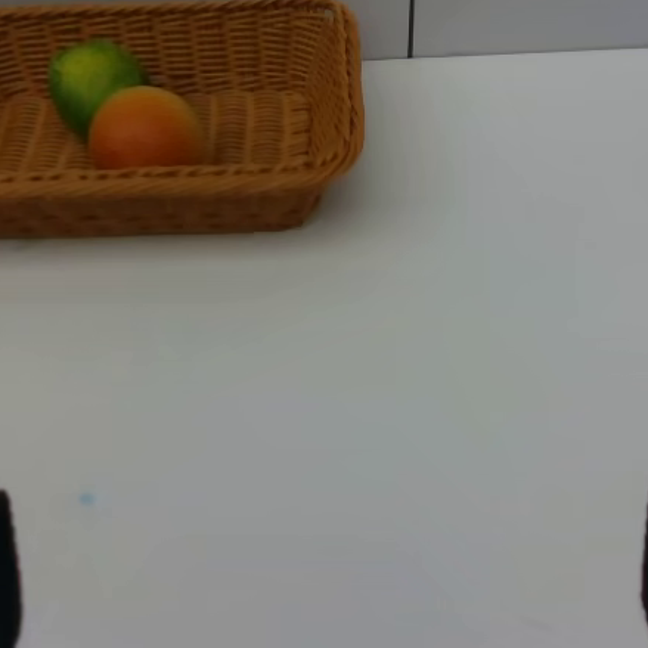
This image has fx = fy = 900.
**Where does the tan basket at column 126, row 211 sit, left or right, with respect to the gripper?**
left

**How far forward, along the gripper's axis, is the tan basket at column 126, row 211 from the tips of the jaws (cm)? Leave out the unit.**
40.5

